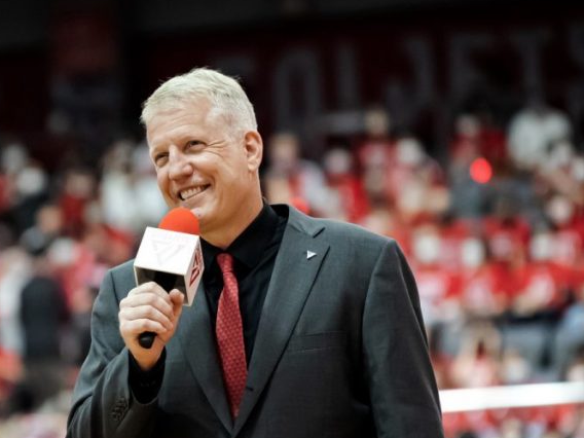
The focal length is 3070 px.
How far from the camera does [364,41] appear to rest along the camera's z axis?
33994mm

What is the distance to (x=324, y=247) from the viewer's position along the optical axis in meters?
5.13

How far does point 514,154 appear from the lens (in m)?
27.8

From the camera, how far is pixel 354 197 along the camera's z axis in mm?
26070

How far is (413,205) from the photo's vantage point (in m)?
24.9

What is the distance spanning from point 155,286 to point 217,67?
29750mm

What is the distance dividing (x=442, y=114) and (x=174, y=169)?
87.7 feet

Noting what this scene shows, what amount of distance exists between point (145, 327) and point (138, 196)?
22.1m

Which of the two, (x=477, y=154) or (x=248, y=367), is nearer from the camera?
(x=248, y=367)

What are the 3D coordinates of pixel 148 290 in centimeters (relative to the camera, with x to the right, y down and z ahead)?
(-21, 11, 457)

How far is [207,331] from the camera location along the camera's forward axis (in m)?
5.06

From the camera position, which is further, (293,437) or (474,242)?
(474,242)

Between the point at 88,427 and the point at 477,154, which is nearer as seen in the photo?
the point at 88,427

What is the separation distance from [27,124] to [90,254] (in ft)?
36.1

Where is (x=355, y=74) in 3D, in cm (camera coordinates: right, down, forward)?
(69, -159, 3383)

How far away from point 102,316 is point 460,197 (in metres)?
19.9

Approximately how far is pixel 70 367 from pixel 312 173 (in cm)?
627

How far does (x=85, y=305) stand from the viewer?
75.5ft

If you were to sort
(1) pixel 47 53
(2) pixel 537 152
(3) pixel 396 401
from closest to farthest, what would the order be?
(3) pixel 396 401, (2) pixel 537 152, (1) pixel 47 53

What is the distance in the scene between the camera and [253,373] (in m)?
4.90

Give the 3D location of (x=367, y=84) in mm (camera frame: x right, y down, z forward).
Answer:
(829, -1472, 33769)

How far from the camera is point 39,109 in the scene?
116 ft

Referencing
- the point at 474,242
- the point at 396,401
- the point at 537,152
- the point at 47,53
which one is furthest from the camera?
the point at 47,53
